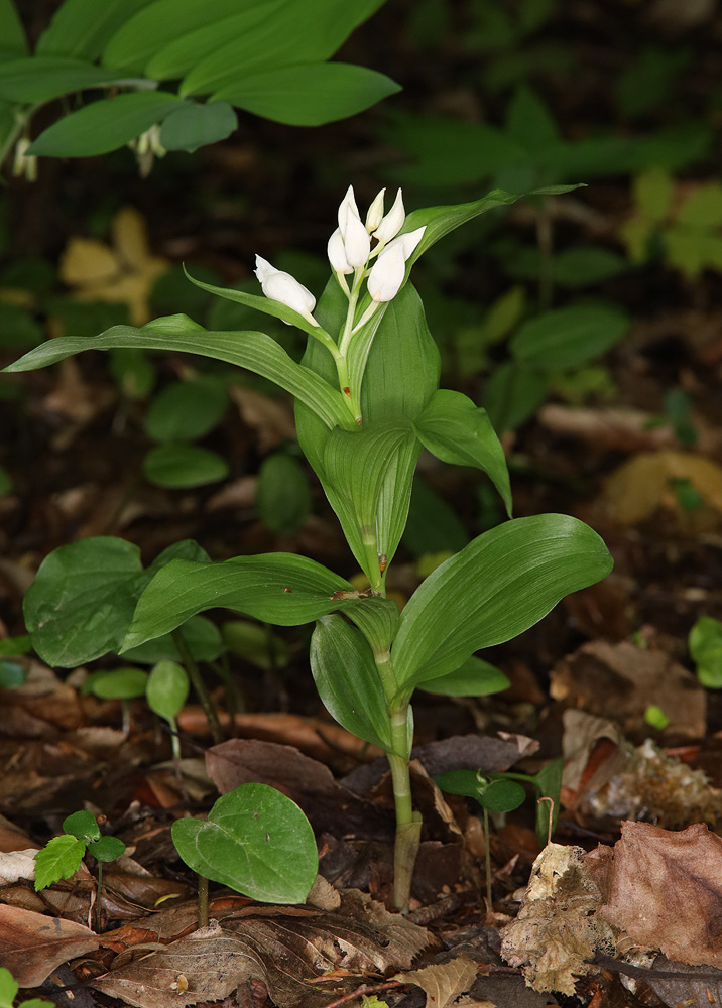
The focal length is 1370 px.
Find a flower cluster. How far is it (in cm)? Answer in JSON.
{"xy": [354, 258], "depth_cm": 38.0}
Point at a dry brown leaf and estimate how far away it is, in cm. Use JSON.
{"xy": [630, 686], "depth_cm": 54.6}
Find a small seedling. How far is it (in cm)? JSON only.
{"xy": [507, 798], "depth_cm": 42.7}
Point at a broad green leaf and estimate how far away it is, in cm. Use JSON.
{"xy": [237, 592], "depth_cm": 38.3}
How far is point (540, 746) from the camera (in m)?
0.512
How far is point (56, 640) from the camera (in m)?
0.445
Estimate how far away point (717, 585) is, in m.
0.639
